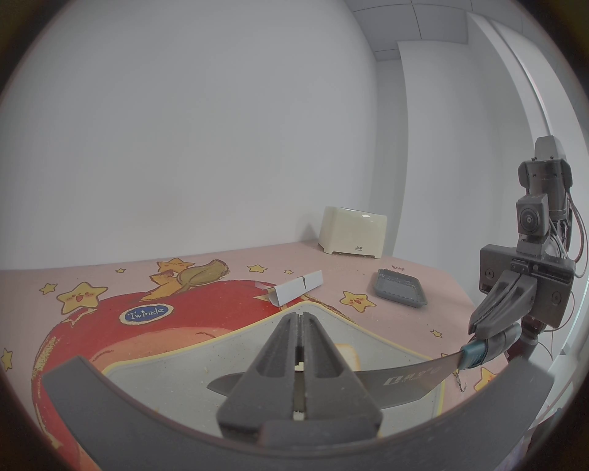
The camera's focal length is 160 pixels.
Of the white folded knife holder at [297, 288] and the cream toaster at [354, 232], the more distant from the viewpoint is the cream toaster.
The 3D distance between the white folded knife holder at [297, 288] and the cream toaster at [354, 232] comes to 35.3 centimetres.
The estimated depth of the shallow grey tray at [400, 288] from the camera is 29.1 centimetres.
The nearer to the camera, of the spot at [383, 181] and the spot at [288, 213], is the spot at [288, 213].
